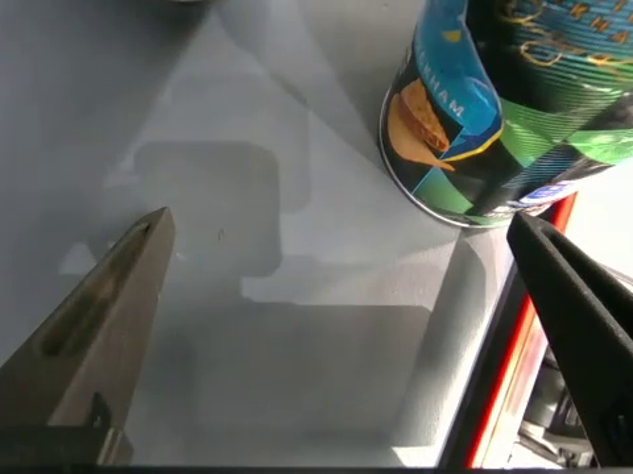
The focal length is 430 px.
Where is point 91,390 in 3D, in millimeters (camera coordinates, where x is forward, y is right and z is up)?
(76, -41, -28)

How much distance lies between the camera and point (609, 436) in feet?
0.271

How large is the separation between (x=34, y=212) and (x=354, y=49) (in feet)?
0.382

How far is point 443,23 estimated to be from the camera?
9.1 cm

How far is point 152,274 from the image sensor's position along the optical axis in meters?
0.109

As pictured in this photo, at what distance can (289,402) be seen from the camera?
12.4 centimetres

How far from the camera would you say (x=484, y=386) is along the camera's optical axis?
5.13 inches

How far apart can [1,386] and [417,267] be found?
0.108 m

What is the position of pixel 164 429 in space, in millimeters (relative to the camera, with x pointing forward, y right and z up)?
(122, -44, -56)

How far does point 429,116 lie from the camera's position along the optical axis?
0.108m

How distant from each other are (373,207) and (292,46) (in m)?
0.062

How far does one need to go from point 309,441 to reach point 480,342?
0.199ft

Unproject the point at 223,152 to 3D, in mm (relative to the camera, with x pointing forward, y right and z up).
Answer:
(139, -30, 27)

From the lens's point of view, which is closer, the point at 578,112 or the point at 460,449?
the point at 578,112

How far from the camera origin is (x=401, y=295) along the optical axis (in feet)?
0.438

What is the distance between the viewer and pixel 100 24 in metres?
0.149

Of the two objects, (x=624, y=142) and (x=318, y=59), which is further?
(x=318, y=59)

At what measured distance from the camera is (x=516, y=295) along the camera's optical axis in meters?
0.136

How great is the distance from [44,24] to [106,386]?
0.135 metres

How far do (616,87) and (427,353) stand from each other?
87 millimetres
